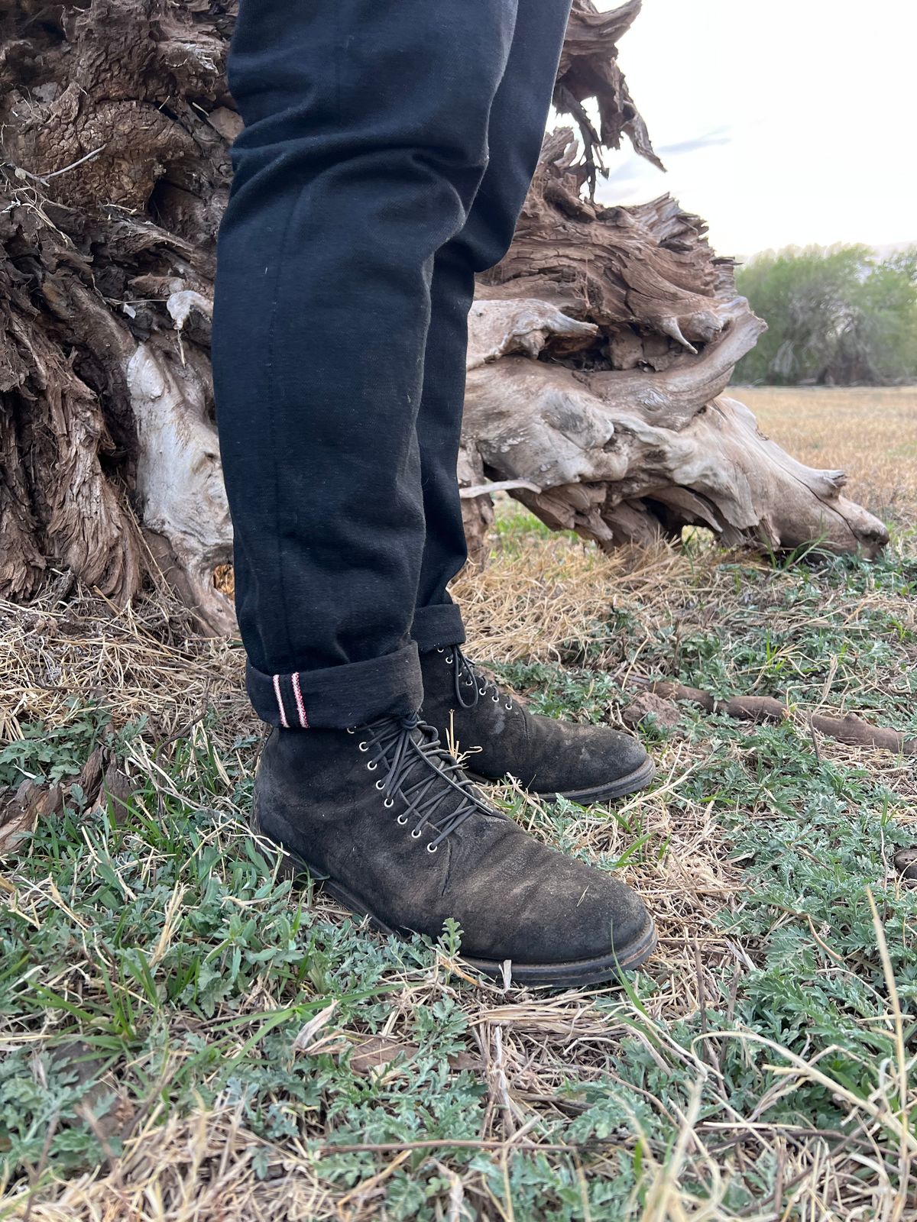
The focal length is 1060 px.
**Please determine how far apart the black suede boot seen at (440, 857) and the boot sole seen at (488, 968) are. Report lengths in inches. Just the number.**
3.3

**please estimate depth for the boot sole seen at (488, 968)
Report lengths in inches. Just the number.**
28.5

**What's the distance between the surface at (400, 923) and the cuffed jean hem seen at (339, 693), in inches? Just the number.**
6.7

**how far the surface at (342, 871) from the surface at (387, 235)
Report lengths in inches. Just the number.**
17.3

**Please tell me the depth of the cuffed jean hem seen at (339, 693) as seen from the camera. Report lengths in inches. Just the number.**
28.6

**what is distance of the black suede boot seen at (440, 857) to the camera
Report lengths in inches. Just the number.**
29.7

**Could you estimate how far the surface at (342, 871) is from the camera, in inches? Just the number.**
30.2

